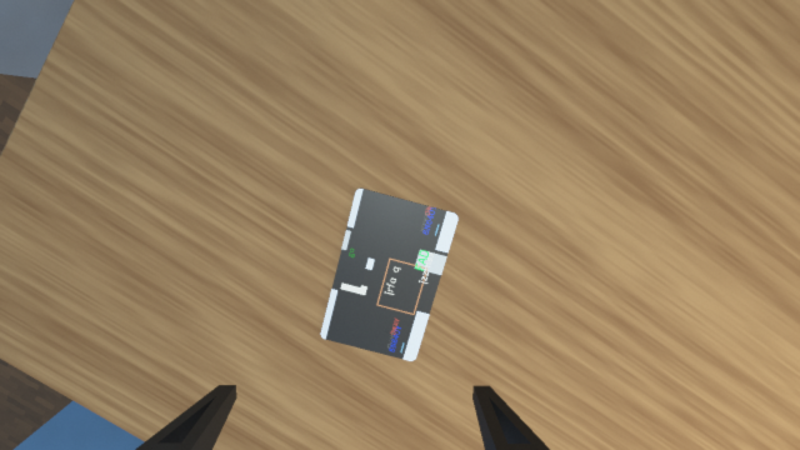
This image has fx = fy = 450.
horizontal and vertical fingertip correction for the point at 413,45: 0.8 in right; 4.3 in up.
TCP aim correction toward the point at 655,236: 5.7 in right; 0.7 in up.
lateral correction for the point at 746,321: Right.
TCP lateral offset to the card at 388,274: 0.3 in right.
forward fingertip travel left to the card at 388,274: 4.2 in.
